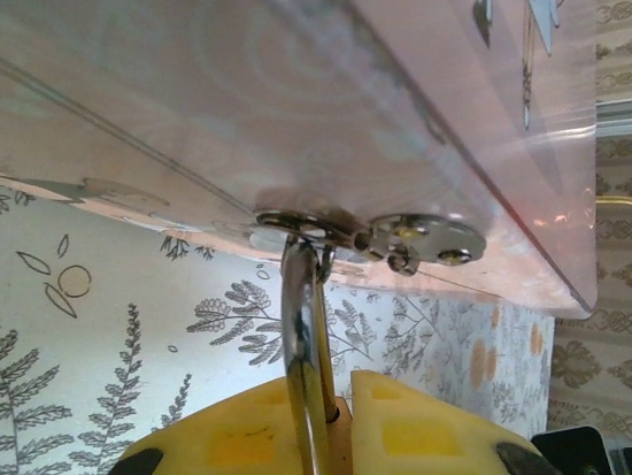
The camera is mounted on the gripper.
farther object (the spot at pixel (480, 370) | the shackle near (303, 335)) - the spot at pixel (480, 370)
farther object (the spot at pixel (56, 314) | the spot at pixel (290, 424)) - the spot at pixel (56, 314)
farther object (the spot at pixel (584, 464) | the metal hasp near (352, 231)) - the spot at pixel (584, 464)
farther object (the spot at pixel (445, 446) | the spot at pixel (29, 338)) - the spot at pixel (29, 338)
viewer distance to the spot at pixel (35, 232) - 3.7 in
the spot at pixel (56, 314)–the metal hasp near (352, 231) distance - 2.8 in
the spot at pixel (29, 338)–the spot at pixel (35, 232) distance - 0.9 in
